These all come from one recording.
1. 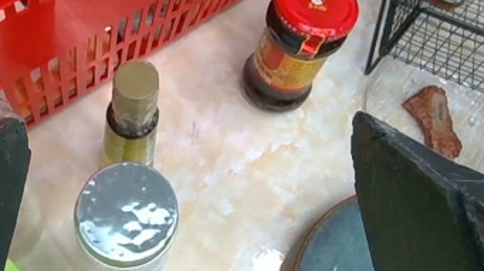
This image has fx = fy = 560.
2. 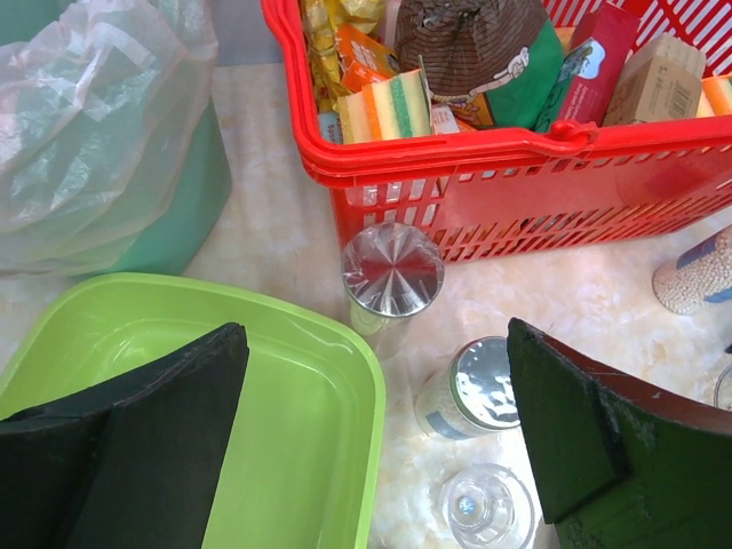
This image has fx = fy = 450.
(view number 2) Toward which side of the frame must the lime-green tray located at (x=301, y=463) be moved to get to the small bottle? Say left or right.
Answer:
right
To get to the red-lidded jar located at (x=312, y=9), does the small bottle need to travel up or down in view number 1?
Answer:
up
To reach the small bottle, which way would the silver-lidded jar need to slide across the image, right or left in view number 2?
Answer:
right
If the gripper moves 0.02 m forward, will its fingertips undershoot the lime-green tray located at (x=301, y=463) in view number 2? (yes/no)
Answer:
yes
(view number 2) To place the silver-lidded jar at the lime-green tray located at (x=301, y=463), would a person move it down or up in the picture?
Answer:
down
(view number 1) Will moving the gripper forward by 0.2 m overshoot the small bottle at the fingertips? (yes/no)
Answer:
yes
